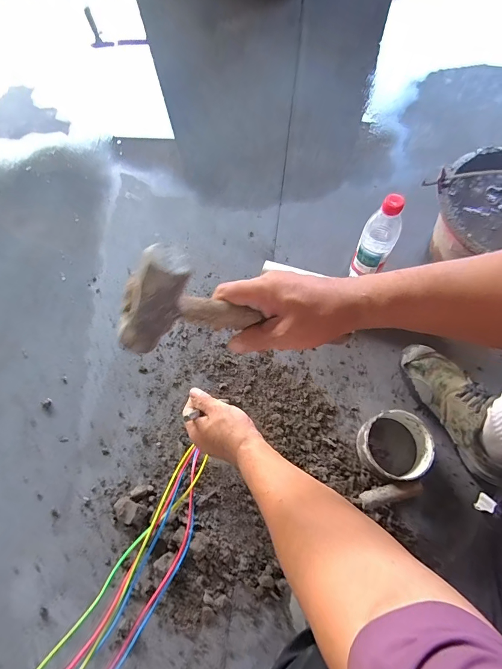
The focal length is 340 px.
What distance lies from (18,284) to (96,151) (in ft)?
1.381

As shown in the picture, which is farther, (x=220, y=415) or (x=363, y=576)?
(x=220, y=415)

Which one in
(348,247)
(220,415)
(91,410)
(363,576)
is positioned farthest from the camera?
(348,247)

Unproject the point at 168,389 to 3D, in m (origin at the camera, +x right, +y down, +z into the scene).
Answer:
(-0.164, 0.110, 0.690)

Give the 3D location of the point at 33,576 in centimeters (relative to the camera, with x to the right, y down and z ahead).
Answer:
(-36.6, 40.7, 57.9)

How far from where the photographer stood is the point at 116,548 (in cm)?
59.6

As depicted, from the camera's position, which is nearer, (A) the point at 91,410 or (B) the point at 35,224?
(A) the point at 91,410

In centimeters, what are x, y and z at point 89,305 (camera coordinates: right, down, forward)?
(-36.0, -6.5, 77.1)

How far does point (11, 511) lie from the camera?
622mm

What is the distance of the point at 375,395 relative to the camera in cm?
67.1

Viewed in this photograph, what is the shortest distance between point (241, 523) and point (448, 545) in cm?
34.4

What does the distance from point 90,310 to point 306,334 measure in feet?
1.994

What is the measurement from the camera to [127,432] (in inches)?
26.21

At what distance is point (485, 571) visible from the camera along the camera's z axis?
338mm

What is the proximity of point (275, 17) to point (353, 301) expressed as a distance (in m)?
1.294

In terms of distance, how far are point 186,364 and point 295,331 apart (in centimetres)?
43.5

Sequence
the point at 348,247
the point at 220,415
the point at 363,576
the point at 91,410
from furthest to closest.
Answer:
the point at 348,247, the point at 91,410, the point at 220,415, the point at 363,576

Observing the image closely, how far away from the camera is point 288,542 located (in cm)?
30.2

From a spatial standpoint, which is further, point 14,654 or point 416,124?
point 416,124

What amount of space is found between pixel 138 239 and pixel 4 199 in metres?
0.404

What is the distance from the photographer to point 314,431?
64.4 centimetres

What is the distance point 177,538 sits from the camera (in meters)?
0.580

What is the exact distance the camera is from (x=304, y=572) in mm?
271
